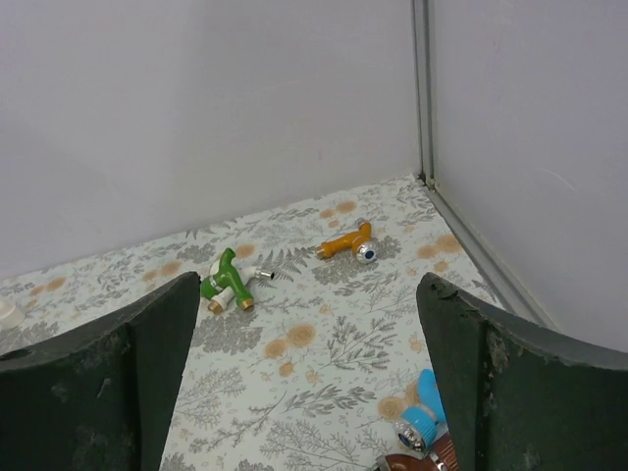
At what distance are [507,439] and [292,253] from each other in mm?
607

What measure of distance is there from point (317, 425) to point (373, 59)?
588 millimetres

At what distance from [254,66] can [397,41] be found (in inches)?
9.90

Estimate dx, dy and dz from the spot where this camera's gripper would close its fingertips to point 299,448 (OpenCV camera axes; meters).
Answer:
(-0.012, 0.218, 0.274)

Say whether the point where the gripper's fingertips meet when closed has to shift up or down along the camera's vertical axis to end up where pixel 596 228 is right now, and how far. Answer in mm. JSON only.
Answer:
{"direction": "up", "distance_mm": 26}

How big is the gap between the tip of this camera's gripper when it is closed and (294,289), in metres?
0.47

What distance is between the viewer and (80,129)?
0.67 metres

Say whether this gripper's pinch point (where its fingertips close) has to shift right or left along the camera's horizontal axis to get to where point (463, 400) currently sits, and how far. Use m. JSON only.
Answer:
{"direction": "right", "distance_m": 0.044}

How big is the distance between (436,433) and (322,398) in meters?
0.14

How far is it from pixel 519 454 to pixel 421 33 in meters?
0.70

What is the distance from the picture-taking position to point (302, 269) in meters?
0.65

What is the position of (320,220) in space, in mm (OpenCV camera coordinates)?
(15, -32, 743)

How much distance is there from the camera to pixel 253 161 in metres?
0.76

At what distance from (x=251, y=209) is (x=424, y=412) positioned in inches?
21.56

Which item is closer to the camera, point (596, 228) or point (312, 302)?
point (596, 228)

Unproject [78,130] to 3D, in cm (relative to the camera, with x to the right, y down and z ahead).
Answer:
(-41.5, -18.7, 67.4)

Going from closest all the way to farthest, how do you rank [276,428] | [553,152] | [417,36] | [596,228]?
1. [596,228]
2. [553,152]
3. [276,428]
4. [417,36]

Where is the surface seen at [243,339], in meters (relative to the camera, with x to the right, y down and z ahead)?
(-0.100, 0.149, 0.561)

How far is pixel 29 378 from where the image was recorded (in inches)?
2.36

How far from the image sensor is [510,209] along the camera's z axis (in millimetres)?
529

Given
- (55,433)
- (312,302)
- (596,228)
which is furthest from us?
(312,302)

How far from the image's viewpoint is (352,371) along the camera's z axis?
48.2 centimetres

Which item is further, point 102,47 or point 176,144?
point 176,144

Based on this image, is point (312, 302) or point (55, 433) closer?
point (55, 433)

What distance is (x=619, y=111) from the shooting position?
0.32m

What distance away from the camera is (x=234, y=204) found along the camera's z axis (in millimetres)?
808

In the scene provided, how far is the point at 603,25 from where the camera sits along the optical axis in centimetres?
31.5
